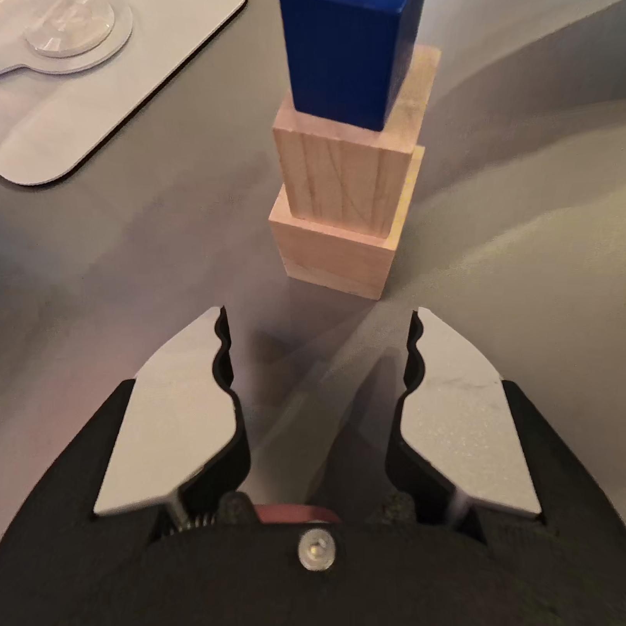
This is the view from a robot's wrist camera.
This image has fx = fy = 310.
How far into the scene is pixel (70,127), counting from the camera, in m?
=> around 0.214m
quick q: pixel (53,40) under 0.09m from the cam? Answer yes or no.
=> no
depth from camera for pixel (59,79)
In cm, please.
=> around 22.9cm
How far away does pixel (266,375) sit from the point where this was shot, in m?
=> around 0.154m
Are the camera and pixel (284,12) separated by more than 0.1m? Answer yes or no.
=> no
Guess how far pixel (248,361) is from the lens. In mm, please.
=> around 157mm
